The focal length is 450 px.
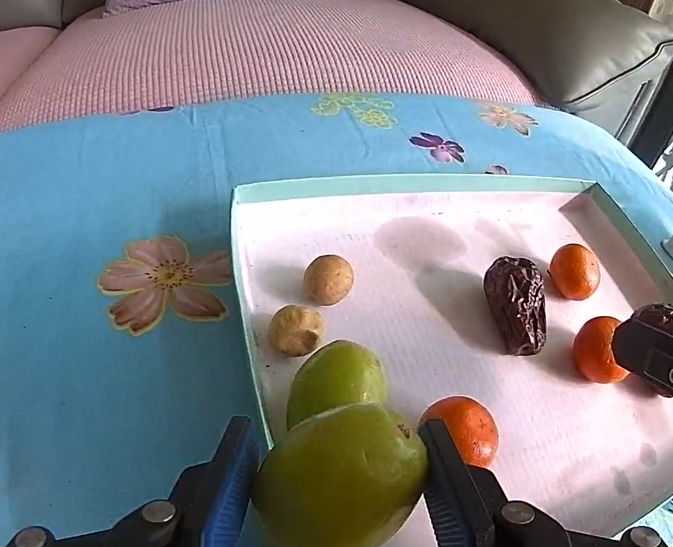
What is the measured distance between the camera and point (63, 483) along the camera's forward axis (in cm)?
14.8

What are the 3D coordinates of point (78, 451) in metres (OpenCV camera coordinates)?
(-0.114, 0.076, 0.160)

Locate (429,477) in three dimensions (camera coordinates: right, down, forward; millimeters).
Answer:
(22, 48, 96)

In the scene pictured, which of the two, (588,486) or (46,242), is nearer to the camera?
(588,486)

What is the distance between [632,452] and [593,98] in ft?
1.776

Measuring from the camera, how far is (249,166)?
307mm

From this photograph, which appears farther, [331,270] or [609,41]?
[609,41]

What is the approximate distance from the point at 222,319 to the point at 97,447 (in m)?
0.090

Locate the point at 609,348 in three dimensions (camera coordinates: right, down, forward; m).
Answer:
(0.146, 0.037, 0.203)

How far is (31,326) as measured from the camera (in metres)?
0.198

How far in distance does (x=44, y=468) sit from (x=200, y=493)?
0.132m

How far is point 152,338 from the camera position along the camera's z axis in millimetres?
207

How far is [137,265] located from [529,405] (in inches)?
8.99

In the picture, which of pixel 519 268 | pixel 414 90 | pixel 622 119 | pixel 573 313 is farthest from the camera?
pixel 622 119

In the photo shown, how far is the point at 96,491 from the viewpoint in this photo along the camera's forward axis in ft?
0.491

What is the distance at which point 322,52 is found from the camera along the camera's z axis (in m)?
0.478

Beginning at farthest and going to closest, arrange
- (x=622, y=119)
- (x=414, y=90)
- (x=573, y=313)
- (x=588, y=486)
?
1. (x=622, y=119)
2. (x=414, y=90)
3. (x=573, y=313)
4. (x=588, y=486)

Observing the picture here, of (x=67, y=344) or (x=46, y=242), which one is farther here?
(x=46, y=242)

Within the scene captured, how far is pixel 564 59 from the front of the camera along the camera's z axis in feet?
1.729

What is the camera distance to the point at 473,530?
67mm

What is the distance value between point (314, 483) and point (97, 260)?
21.0cm

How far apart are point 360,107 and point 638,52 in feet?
1.605

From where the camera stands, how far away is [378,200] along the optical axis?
278 mm
